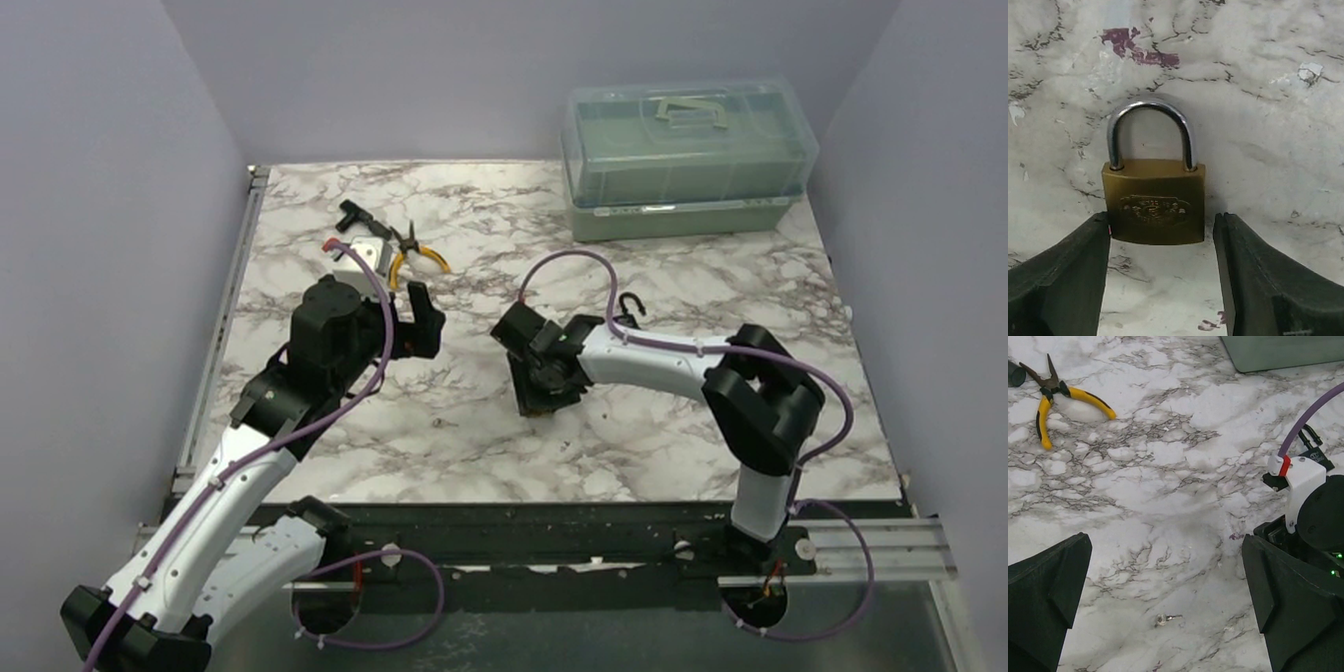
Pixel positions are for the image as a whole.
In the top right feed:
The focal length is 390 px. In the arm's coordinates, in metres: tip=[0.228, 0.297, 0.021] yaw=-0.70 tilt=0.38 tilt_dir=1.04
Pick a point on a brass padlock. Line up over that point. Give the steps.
Brass padlock: pixel (1154, 202)
Spot straight below the gripper: (1167, 223)
Gap right in the image: about -0.004 m
Gap up in the image: about 0.011 m
Image right, in the arm's axes = (cos(yaw), sin(yaw)) = (cos(-0.70), sin(-0.70)) = (0.765, -0.644)
Image up, in the arm's axes = (-sin(yaw), cos(yaw)) = (0.644, 0.765)
Move = gap right * image right + gap up * image up = -0.004 * (0.765, -0.644) + 0.011 * (0.644, 0.765) = (0.004, 0.011) m
New position = tip + move = (0.228, 0.297) + (0.004, 0.011) = (0.232, 0.308) m
Length of the move = sqrt(0.004^2 + 0.011^2) = 0.012 m
Already lined up (within 0.02 m)? 0.012 < 0.02, so yes
